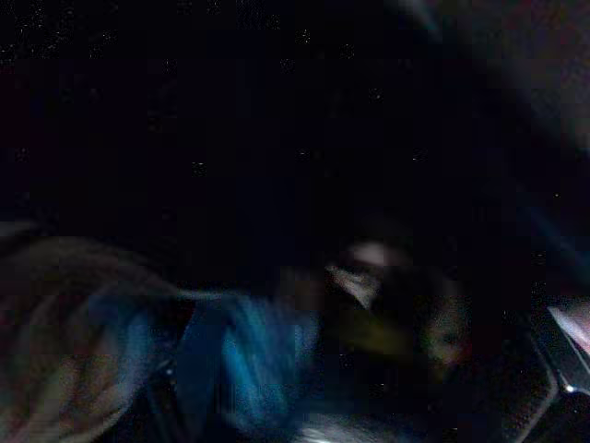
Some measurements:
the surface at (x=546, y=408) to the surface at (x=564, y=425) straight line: 0.01 metres
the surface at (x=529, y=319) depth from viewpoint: 0.07 metres
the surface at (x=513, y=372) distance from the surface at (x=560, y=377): 0.01 metres
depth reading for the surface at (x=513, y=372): 0.07 metres
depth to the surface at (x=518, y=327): 0.07 metres
